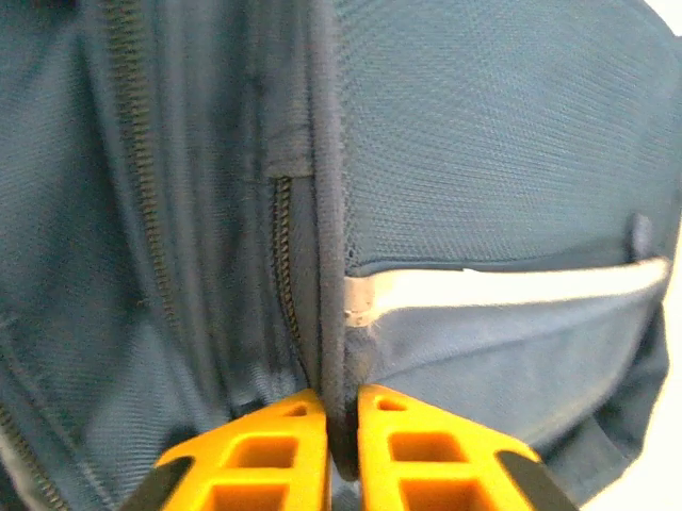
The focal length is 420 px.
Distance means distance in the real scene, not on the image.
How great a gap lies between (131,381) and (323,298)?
5.3 centimetres

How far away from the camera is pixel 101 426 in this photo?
94mm

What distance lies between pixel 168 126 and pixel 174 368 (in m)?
0.055

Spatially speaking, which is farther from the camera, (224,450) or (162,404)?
(162,404)

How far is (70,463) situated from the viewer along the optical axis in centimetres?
9.1

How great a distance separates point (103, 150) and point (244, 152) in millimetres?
28

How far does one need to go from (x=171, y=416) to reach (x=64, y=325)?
3.3 cm

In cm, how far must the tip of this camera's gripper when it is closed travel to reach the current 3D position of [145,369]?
4.8

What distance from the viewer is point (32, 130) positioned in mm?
79

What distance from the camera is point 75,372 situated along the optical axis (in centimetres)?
9.0

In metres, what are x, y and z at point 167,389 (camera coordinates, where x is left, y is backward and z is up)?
(0.041, -0.100, -0.032)

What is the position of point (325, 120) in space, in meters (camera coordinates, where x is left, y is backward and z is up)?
(0.002, -0.077, 0.025)

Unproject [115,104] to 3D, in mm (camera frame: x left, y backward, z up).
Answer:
(44, -82, 30)

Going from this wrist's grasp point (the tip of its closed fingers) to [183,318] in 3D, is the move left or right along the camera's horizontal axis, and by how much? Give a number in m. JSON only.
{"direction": "left", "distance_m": 0.037}

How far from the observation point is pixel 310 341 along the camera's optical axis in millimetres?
84

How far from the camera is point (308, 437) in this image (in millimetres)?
69

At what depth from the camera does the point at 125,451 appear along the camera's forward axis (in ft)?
0.317

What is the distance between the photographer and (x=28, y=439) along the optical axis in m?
0.085

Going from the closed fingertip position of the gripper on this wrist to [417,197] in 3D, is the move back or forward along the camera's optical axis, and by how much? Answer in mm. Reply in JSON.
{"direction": "forward", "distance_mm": 29}

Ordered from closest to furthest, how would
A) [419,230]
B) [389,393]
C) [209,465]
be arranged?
[209,465]
[389,393]
[419,230]

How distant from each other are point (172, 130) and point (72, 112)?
1.9 centimetres

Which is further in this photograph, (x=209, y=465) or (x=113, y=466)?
(x=113, y=466)

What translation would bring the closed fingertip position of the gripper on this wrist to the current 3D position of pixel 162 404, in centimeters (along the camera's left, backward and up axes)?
(4.4, -0.7, -0.1)

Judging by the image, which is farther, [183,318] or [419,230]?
[419,230]

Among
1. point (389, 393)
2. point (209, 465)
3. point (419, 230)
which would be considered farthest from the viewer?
point (419, 230)

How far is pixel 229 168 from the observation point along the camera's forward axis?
9.1cm
